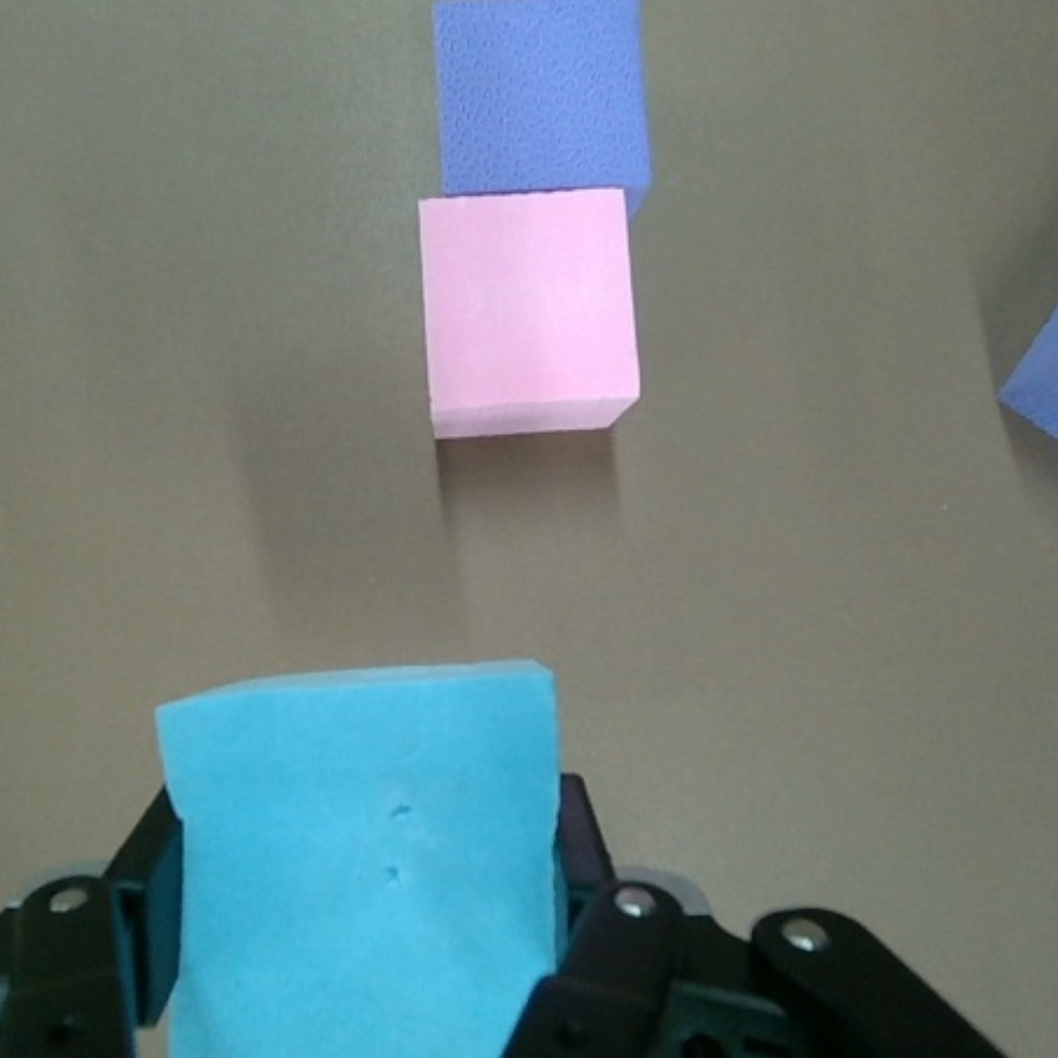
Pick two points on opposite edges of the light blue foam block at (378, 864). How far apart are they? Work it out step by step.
Real size ≈ 5.5 cm
Edge pixels: (185, 873), (551, 857)
Apparent size = sqrt((551 - 185)^2 + (873 - 857)^2) = 366 px
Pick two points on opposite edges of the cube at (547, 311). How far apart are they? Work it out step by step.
Real size ≈ 5.8 cm
Edge pixels: (427, 319), (632, 306)
Apparent size = sqrt((632 - 427)^2 + (319 - 306)^2) = 205 px
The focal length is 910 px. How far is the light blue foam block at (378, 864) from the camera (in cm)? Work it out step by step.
Depth = focal length * real size / apparent size = 910 * 5.5 / 366 = 13.7 cm
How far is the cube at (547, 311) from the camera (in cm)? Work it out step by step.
Depth = focal length * real size / apparent size = 910 * 5.8 / 205 = 25.7 cm
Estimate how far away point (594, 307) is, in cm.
25.6
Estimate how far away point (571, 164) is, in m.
0.259
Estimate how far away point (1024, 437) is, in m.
0.307
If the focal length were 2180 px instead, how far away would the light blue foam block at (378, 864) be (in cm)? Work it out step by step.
Depth = focal length * real size / apparent size = 2180 * 5.5 / 366 = 32.8 cm
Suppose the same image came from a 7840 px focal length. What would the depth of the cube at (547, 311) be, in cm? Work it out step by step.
Depth = focal length * real size / apparent size = 7840 * 5.8 / 205 = 221.8 cm
